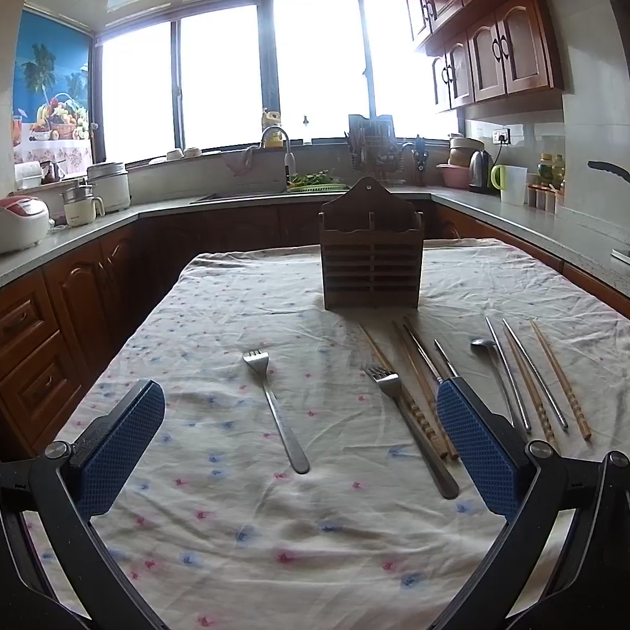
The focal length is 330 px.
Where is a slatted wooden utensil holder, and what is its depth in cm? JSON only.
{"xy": [372, 232], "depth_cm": 43.8}
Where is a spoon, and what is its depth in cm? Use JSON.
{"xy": [482, 346], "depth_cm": 35.2}
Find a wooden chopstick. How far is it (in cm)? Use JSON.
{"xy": [401, 339], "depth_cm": 39.0}
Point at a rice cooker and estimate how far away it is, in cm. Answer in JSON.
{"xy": [107, 177], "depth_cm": 161.2}
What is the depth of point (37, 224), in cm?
98.0
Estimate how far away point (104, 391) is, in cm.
31.2
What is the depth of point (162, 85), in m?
1.91
